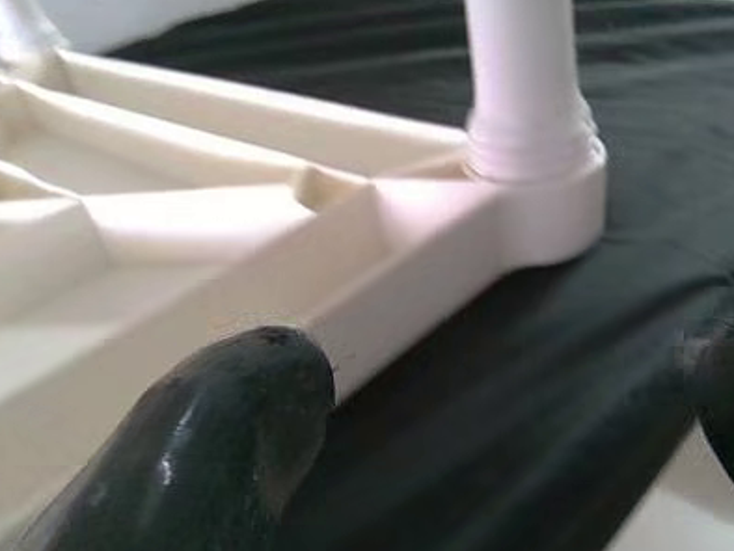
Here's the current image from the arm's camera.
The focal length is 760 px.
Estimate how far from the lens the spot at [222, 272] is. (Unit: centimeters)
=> 26.4 cm
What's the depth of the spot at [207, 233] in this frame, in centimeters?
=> 32.7 cm
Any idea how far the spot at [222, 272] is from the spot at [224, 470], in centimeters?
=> 19.9 cm
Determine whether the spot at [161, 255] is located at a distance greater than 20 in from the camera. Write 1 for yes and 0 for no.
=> 0
